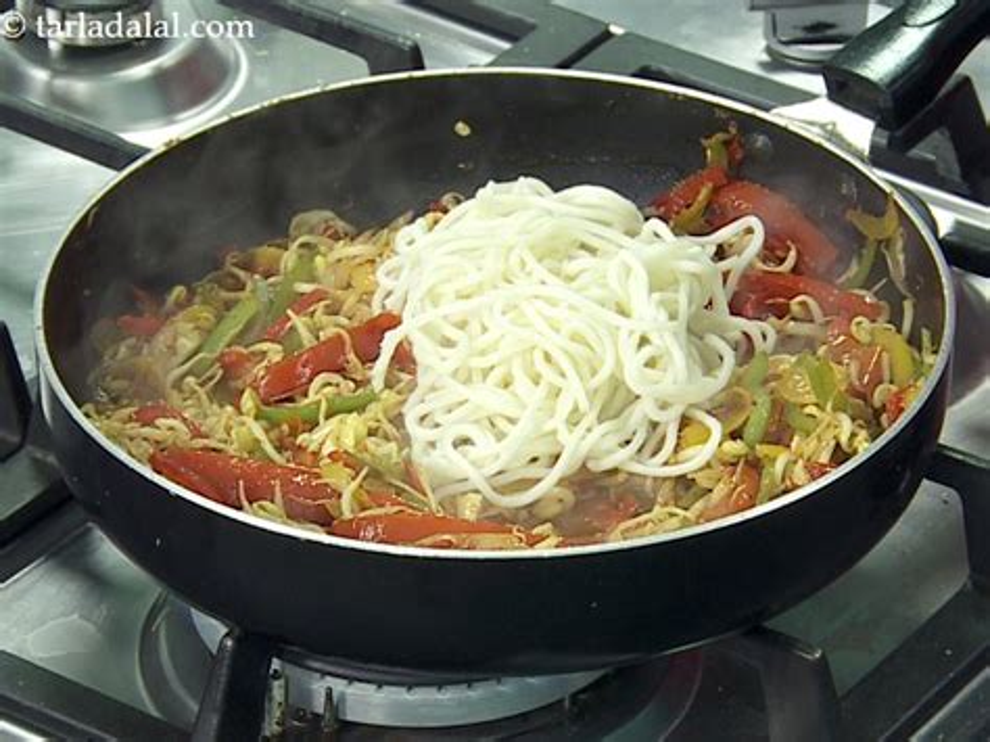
Q1. Compute the depth of the white noodle near [560, 337] in camera coordinates.
A1. 93.6 centimetres

Q2. Compute the depth of the pan rim near [504, 557] in camera coordinates.
A2. 78.0 centimetres

Q3. Compute the depth of the stove burner near [414, 694] in camera coordinates.
A3. 85.7 centimetres

